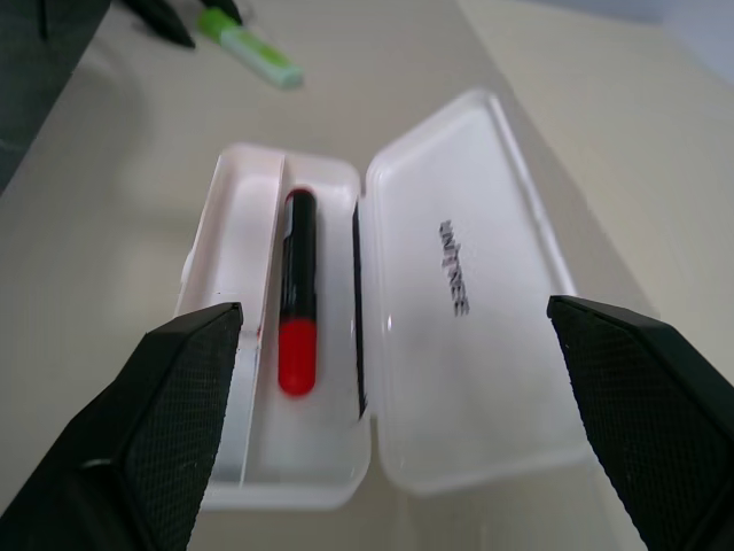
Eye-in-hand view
Tell me the distance from the viewpoint to the red marker at [298, 292]. Use millimetres.
Answer:
214
Tell me the distance from the viewpoint to pixel [351, 460]. Use millimetres.
Answer:
184
Tell me the distance from the viewpoint to pixel [569, 184]. Use millimetres.
Answer:
360
